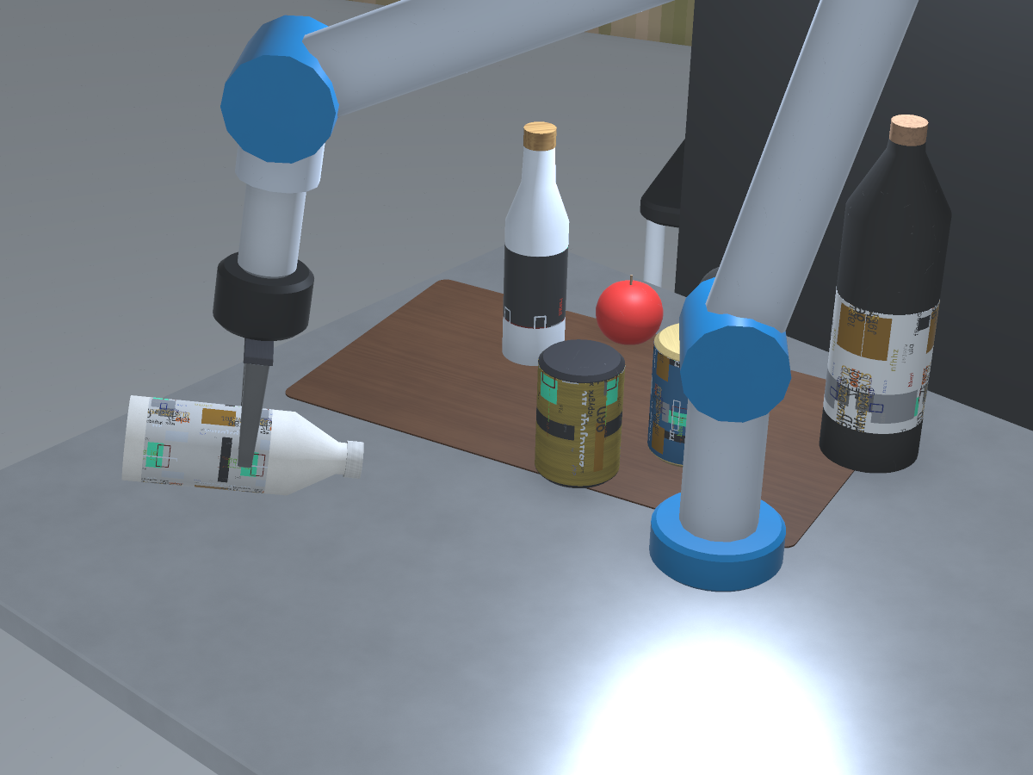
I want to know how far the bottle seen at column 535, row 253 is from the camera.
~1.85 meters
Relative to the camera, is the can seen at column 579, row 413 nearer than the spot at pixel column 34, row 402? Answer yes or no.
yes
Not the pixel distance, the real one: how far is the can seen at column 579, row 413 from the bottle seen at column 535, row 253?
~0.23 meters
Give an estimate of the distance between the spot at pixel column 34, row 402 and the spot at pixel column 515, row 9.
~2.07 meters
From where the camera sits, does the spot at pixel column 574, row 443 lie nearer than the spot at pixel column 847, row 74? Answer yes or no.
no
